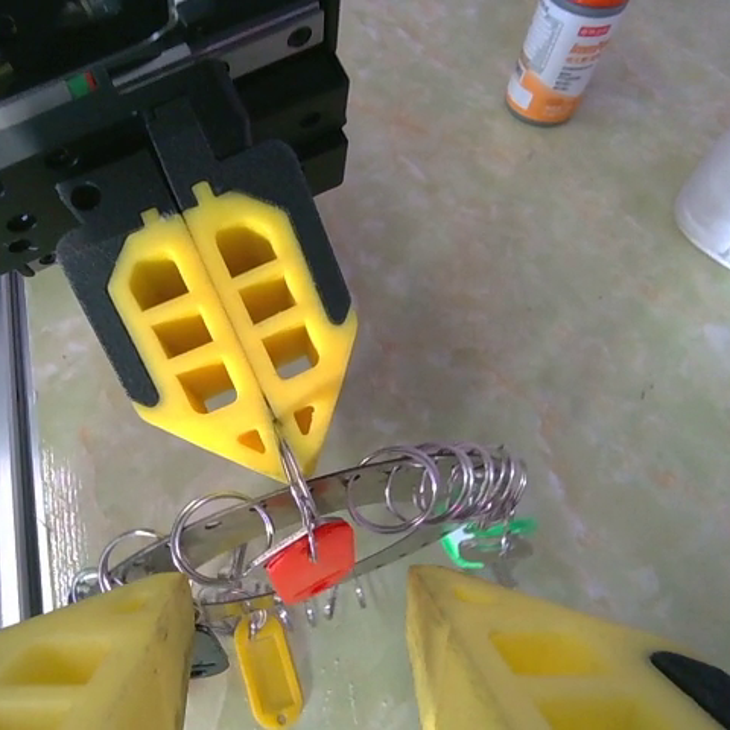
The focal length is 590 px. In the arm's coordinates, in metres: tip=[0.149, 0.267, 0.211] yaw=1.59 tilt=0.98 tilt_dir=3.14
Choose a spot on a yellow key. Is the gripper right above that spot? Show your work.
Yellow key: at (265, 660)
Where the gripper would land: (287, 679)
Offset right in the picture ≈ -0.010 m
Offset up in the picture ≈ 0.008 m
Picture right, in the arm's axes = (cos(yaw), sin(yaw)) = (cos(1.59), sin(1.59)) = (-0.019, 1.000)
Picture up, in the arm's axes = (-sin(yaw), cos(yaw)) = (-1.000, -0.019)
Move = offset right × picture right + offset up × picture up = -0.010 × (-0.019, 1.000) + 0.008 × (-1.000, -0.019) = (-0.008, -0.010) m
Target = tip + move = (0.149, 0.267) + (-0.008, -0.010) = (0.141, 0.257) m
Distance to move = √((-0.008)² + (-0.010)²) = 0.013 m
Lined up (within 0.02 m)? 0.013 < 0.02, so yes
